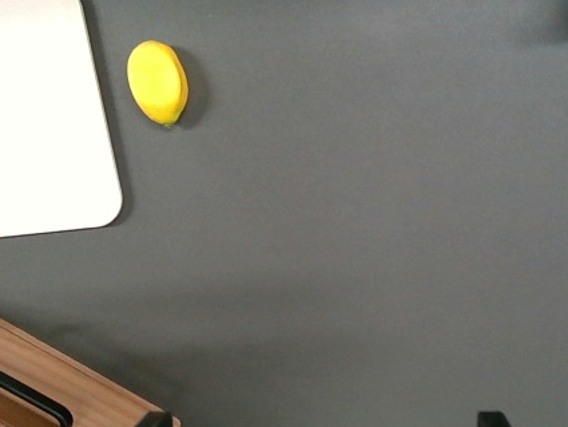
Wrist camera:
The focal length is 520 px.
### Width of the lemon seen at x=154, y=68 greater than 130 mm? (Y/N)
N.

### How far from the camera would you say the lemon seen at x=154, y=68 is? (in millimetres) Tell me briefly.
Looks like 522 mm.

